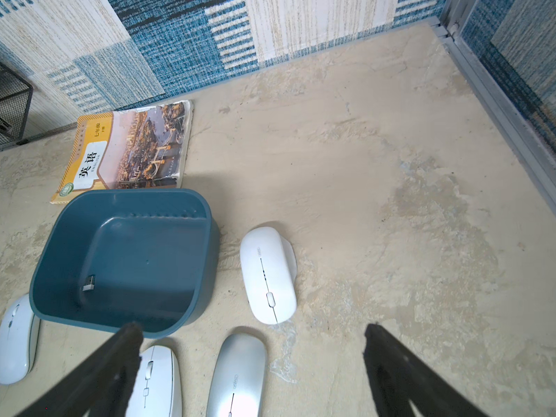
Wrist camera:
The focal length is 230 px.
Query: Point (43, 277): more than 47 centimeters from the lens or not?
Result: no
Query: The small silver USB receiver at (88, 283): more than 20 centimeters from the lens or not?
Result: yes
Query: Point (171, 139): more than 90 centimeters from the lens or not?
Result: no
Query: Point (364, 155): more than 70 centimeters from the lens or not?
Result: no
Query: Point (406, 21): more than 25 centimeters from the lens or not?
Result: yes
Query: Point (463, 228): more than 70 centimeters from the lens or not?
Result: no
